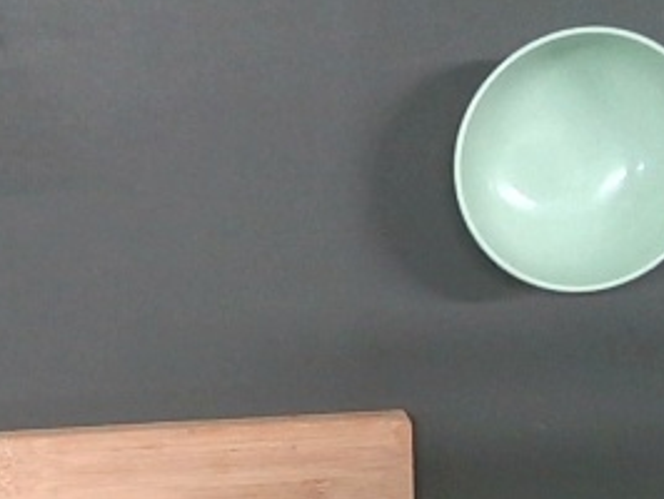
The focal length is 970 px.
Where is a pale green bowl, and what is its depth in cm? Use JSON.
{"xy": [585, 145], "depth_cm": 53.1}
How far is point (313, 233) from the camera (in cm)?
55.5
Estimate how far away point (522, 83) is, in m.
0.514
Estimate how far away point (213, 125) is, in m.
0.543
